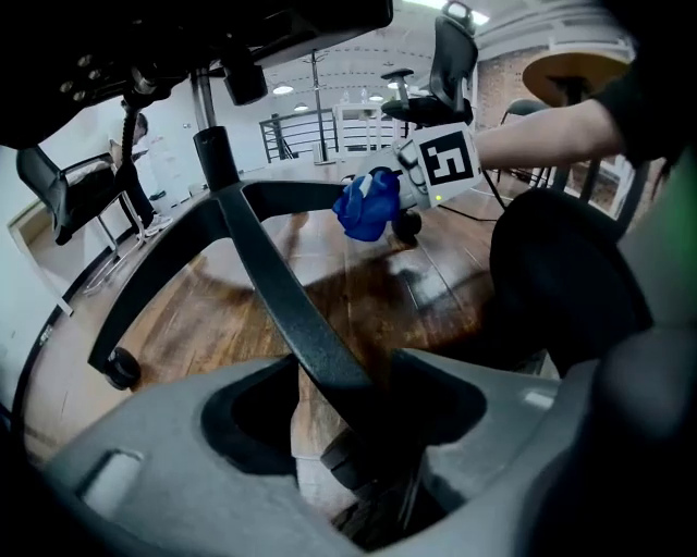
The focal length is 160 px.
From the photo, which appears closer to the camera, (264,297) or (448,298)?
(264,297)

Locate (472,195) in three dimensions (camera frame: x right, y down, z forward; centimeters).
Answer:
(56.7, -37.4, 61.4)

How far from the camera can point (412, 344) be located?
7.14 inches

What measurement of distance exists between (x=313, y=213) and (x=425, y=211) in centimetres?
34.8

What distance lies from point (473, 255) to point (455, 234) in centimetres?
8.6

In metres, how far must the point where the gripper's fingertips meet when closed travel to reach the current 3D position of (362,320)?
0.102

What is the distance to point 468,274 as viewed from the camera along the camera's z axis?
0.258 meters

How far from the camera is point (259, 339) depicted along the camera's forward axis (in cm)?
19.5

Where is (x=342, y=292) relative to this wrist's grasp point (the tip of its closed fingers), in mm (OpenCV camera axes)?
(-18, -29, 140)

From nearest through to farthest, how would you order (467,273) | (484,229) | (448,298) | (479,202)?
(448,298)
(467,273)
(484,229)
(479,202)

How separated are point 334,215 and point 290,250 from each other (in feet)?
0.626

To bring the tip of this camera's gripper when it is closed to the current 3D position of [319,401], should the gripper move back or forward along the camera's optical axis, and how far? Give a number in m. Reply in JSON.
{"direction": "forward", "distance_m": 0.032}

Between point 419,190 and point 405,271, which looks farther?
point 405,271

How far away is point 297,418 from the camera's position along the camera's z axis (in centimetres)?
13.0

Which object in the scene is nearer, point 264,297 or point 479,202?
point 264,297

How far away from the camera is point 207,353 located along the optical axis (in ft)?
0.582

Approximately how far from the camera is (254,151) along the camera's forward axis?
2.613m

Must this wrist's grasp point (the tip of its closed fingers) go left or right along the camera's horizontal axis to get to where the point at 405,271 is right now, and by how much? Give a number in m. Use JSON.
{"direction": "right", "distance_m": 0.089}

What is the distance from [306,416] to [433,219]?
0.505 metres

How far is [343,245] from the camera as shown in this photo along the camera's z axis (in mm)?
345

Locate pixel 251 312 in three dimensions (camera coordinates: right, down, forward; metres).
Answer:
(-0.149, 0.056, 0.228)

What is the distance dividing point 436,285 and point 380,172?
18.9 centimetres

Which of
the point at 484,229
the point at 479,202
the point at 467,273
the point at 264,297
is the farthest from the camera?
the point at 479,202

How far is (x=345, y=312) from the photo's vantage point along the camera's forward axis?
0.222 m

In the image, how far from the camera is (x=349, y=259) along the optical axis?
309 millimetres

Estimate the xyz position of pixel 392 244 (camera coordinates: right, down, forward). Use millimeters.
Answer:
(92, -68, 339)

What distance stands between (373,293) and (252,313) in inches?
7.32
